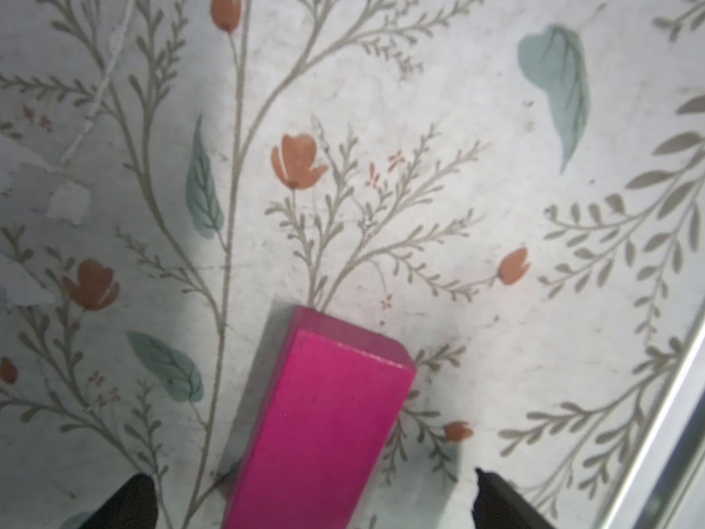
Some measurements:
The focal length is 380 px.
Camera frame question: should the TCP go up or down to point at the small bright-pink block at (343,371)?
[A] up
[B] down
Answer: [A] up
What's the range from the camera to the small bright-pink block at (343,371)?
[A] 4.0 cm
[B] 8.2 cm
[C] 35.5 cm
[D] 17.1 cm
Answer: [B] 8.2 cm
